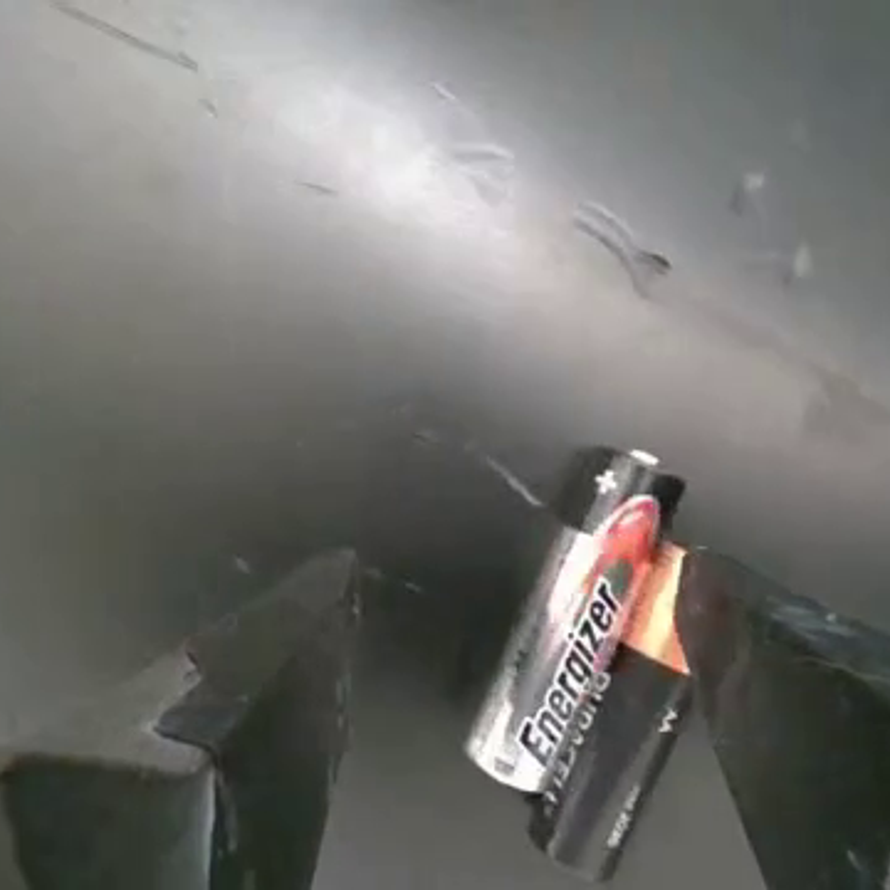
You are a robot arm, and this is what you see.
How far apart sideways are the gripper tips and the silver battery at (589,648), and in what direction? Round it. Don't use digits.
Right one centimetre.

To point directly at the silver battery at (589,648), which way does the arm need to shift in the wrist camera view, upward or downward?
Down.

